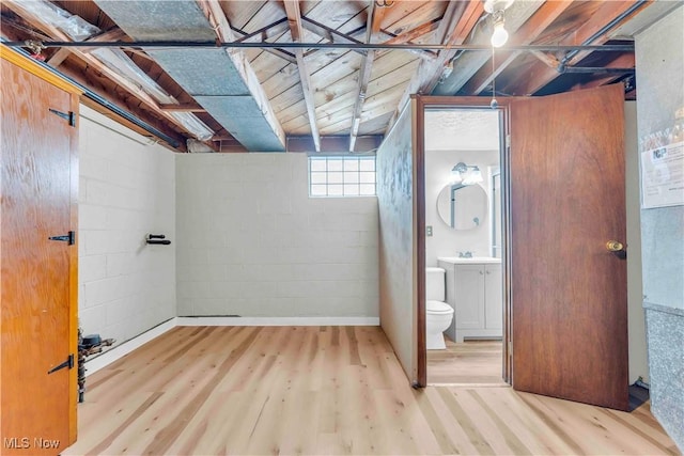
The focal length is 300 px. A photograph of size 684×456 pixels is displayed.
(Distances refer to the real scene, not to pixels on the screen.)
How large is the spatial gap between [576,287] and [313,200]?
2.68 metres

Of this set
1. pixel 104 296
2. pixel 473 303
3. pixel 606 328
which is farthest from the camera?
pixel 473 303

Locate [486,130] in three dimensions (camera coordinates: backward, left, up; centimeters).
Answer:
(-320, -154, 104)

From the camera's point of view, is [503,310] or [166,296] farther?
[166,296]

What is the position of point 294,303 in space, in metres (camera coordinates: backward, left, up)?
(-3.70, 0.59, -0.94)

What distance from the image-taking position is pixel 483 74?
2.20 meters

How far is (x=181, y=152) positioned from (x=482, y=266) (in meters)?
3.81

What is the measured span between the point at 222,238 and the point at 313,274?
1.21 meters

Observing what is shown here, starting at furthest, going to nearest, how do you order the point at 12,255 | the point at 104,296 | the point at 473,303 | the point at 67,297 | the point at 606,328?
the point at 473,303
the point at 104,296
the point at 606,328
the point at 67,297
the point at 12,255

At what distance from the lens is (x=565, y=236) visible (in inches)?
80.5

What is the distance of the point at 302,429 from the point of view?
1743mm

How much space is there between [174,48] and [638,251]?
3360mm

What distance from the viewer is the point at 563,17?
167cm

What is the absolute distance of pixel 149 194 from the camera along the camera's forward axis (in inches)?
129

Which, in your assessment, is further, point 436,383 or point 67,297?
point 436,383

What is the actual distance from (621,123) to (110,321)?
4229 millimetres

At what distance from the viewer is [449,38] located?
1.68 m

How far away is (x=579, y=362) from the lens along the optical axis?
2016 millimetres

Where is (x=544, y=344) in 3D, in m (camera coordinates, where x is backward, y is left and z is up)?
(-2.10, -1.41, -0.81)

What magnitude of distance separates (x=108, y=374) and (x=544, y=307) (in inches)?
133

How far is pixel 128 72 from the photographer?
2.07 m

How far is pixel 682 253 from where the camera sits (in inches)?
57.1

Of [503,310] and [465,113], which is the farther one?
[465,113]
